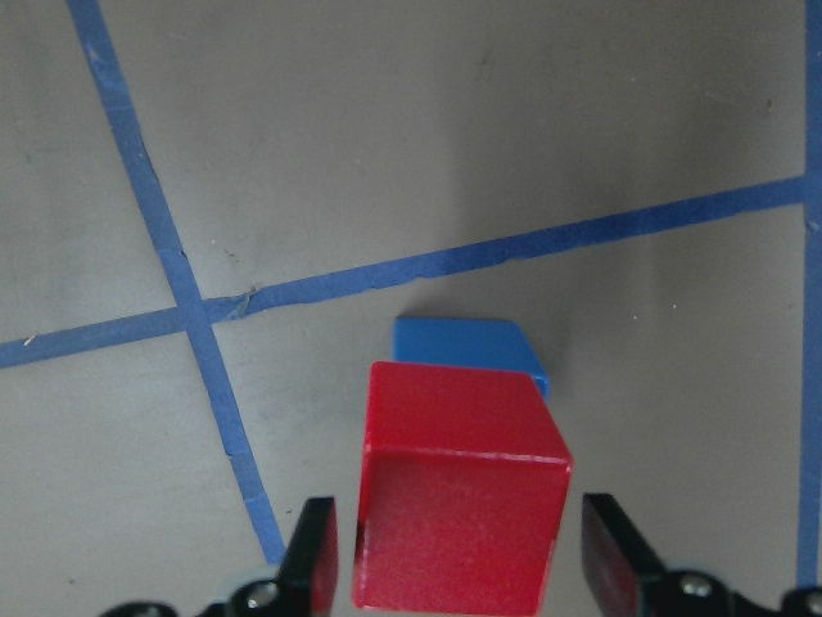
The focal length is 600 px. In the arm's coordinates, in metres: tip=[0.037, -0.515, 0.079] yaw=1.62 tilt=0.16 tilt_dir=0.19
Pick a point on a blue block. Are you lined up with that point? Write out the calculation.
Blue block: at (472, 343)
Going straight down, the gripper lands at: (457, 523)
Offset right in the picture ≈ 0.011 m
Offset up in the picture ≈ 0.031 m
Picture right, in the arm's axes = (cos(yaw), sin(yaw)) = (cos(1.62), sin(1.62)) = (-0.049, 0.999)
Picture up, in the arm's axes = (-sin(yaw), cos(yaw)) = (-0.999, -0.049)
Move = offset right × picture right + offset up × picture up = 0.011 × (-0.049, 0.999) + 0.031 × (-0.999, -0.049) = (-0.032, 0.009) m
Target = tip + move = (0.037, -0.515) + (-0.032, 0.009) = (0.005, -0.506) m
Distance to move = √((-0.032)² + 0.009²) = 0.033 m
Lined up (within 0.02 m)? 0.033 ≥ 0.02, so no
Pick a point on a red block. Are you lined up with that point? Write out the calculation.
Red block: at (466, 456)
Going straight down, the gripper lands at: (457, 523)
Offset right in the picture ≈ 0.000 m
Offset up in the picture ≈ 0.028 m
Picture right, in the arm's axes = (cos(yaw), sin(yaw)) = (cos(1.62), sin(1.62)) = (-0.049, 0.999)
Picture up, in the arm's axes = (-sin(yaw), cos(yaw)) = (-0.999, -0.049)
Move = offset right × picture right + offset up × picture up = 0.000 × (-0.049, 0.999) + 0.028 × (-0.999, -0.049) = (-0.028, -0.001) m
Target = tip + move = (0.037, -0.515) + (-0.028, -0.001) = (0.009, -0.516) m
Distance to move = √((-0.028)² + (-0.001)²) = 0.028 m
Lined up (within 0.02 m)? 0.028 ≥ 0.02, so no
